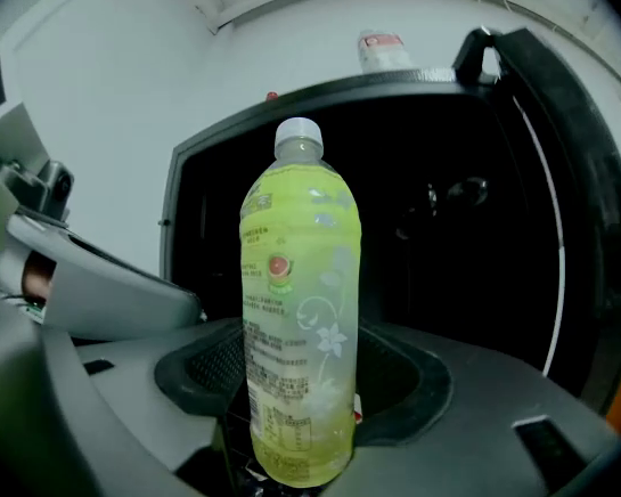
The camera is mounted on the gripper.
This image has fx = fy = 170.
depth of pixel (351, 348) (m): 0.071
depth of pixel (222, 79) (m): 0.637
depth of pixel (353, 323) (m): 0.072
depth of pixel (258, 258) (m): 0.067
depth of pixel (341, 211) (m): 0.069
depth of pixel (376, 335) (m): 0.069
